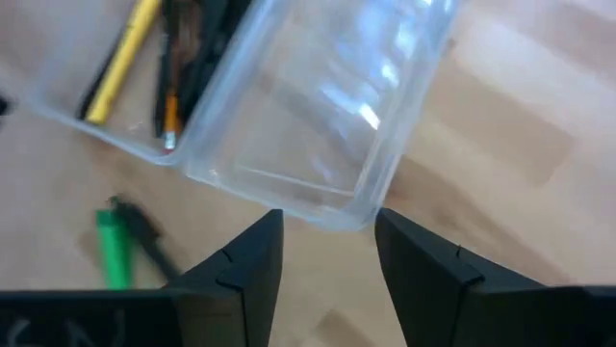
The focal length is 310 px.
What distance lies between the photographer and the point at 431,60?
221mm

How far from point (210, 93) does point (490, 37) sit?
0.673 ft

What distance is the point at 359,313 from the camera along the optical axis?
184mm

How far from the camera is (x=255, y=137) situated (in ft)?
0.724

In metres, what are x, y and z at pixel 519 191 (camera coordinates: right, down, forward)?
(0.130, 0.011, 0.191)

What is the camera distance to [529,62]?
0.212 m

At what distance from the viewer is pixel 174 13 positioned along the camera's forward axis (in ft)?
0.791

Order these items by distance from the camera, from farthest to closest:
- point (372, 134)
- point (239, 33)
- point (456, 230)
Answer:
1. point (239, 33)
2. point (372, 134)
3. point (456, 230)

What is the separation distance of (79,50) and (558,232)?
37.3cm

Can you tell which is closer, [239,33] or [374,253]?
[374,253]

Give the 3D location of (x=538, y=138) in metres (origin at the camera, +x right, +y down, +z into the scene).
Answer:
(0.147, -0.022, 0.198)

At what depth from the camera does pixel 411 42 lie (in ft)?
0.743

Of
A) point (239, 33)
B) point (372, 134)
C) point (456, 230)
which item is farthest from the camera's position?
point (239, 33)

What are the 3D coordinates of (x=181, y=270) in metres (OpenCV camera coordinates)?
(-0.081, 0.063, 0.202)

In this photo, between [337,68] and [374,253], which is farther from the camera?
[337,68]

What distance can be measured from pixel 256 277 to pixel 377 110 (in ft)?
0.568

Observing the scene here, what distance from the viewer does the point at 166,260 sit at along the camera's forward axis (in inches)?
7.95

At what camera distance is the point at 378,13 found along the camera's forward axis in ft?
0.775

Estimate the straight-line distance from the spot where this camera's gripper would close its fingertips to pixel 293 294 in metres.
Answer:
0.100

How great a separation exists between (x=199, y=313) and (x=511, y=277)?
60 millimetres

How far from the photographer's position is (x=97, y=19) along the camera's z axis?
267mm

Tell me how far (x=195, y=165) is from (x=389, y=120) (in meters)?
0.137

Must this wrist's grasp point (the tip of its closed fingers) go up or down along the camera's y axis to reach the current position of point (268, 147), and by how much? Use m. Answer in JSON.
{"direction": "up", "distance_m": 0.036}

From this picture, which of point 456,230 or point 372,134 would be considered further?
point 372,134

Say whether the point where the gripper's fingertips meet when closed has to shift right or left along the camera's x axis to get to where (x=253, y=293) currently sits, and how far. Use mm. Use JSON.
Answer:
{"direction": "left", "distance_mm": 21}

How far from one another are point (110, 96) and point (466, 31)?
264 millimetres

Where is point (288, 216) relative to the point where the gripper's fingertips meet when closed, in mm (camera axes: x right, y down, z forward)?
(-22, 9, 94)
